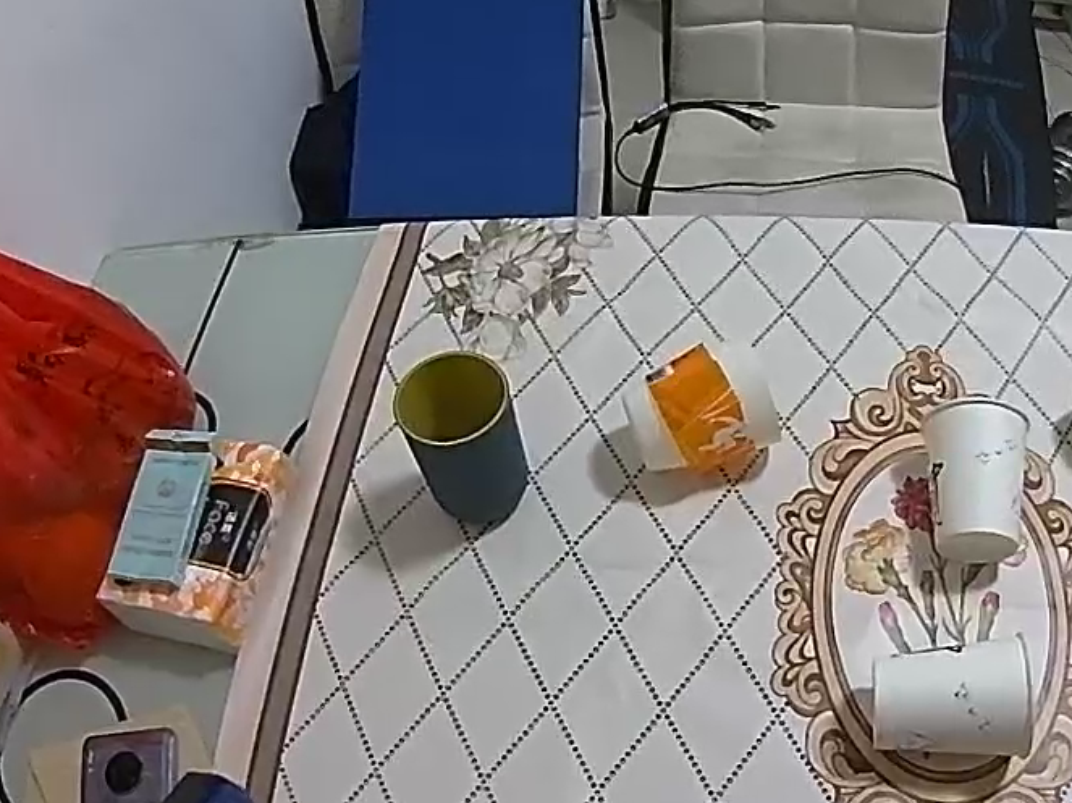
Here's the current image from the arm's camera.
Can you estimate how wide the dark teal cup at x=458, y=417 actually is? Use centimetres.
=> 6.5 centimetres
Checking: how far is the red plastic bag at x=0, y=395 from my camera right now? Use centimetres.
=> 54.3 centimetres
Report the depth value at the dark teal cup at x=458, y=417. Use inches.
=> 24.1 inches
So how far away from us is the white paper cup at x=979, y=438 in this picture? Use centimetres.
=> 59.6 centimetres
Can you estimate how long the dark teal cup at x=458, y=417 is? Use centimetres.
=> 11.4 centimetres
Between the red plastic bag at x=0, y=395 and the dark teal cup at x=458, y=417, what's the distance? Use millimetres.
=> 312 millimetres
